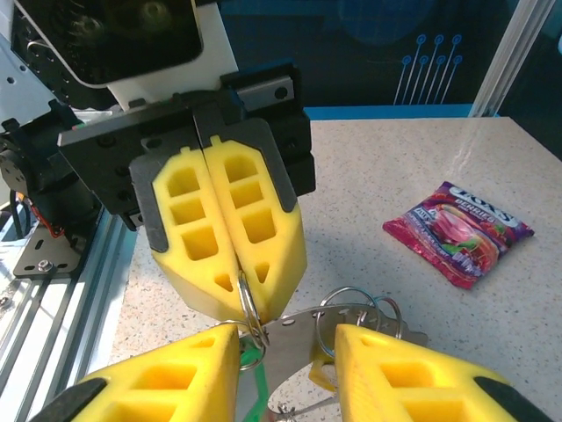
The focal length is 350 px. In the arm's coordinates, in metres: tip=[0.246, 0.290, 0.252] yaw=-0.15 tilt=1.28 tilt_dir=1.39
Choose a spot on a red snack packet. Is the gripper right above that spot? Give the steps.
Red snack packet: pixel (457, 230)
Where the gripper would land: below the picture
Error right in the picture ≈ 0.232 m
Error up in the picture ≈ 0.253 m
Picture right, in the arm's axes = (cos(yaw), sin(yaw)) = (cos(-0.15), sin(-0.15)) = (0.989, -0.149)
Picture up, in the arm's axes = (-sin(yaw), cos(yaw)) = (0.149, 0.989)
Move = error right × picture right + error up × picture up = 0.232 × (0.989, -0.149) + 0.253 × (0.149, 0.989) = (0.267, 0.216) m
New position = tip + move = (0.246, 0.290) + (0.267, 0.216) = (0.513, 0.506) m
Distance to move = √(0.267² + 0.216²) = 0.343 m
Lined up (within 0.02 m)? 0.343 ≥ 0.02, so no
